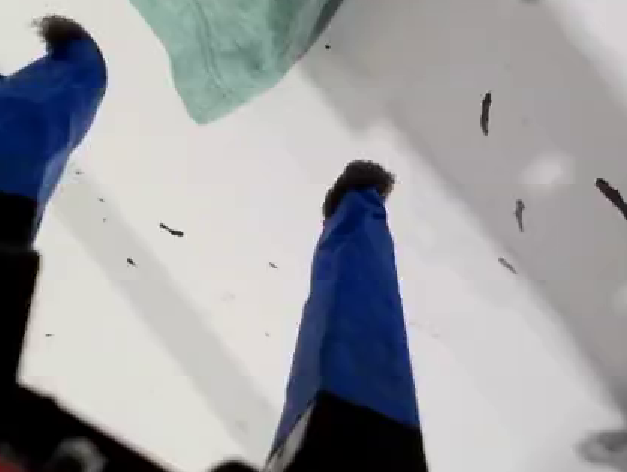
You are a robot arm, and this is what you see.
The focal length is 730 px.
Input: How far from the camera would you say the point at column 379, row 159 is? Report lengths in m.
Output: 0.208
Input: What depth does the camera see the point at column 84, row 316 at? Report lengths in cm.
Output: 32.5
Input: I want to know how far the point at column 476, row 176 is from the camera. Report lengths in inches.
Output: 7.6
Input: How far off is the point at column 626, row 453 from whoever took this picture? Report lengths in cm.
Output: 21.4
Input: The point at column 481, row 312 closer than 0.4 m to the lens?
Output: Yep.
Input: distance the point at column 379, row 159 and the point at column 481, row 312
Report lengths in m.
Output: 0.054
